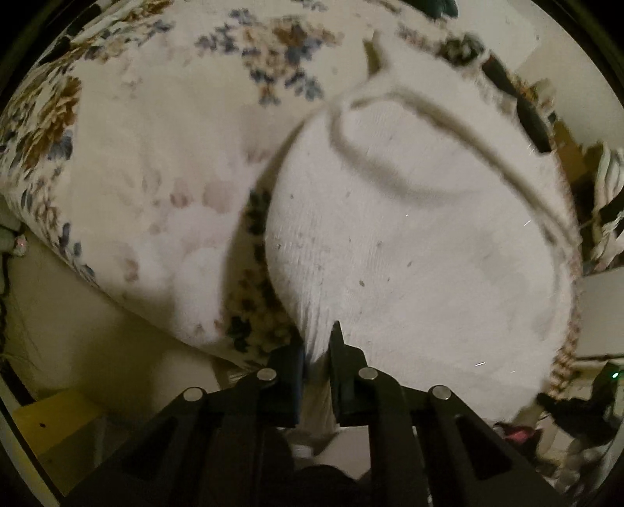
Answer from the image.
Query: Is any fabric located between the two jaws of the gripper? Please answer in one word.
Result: Yes
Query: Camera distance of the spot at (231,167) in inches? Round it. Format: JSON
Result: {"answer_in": 7}
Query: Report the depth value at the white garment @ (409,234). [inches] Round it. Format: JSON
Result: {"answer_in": 7}
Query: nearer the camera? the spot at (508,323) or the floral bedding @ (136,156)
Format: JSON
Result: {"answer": "floral bedding @ (136,156)"}
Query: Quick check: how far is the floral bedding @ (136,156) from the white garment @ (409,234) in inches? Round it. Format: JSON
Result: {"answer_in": 9}
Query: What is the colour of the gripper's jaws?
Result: Black
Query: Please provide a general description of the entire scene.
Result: A gripper is positioned at the edge of a bed or similar surface covered with floral-patterned fabric, with a piece of plain, pale cloth lying on top. The lower part of the pale cloth is gathered between the jaws. Various items are partly visible around the edges of the view, including a yellow object at the lower left and assorted dark items at the right.
